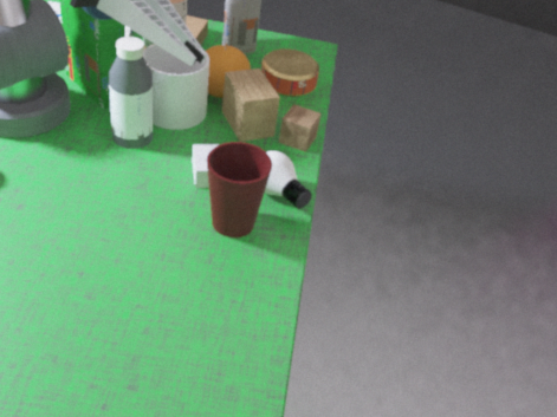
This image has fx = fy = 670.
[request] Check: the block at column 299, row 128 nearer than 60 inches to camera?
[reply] Yes
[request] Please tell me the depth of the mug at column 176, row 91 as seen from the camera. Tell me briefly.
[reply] About 33.1 inches from the camera.
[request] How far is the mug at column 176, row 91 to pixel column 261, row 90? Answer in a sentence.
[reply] My estimate is 4.3 inches.
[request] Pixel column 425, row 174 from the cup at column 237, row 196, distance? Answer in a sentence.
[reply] I get 57.4 inches.
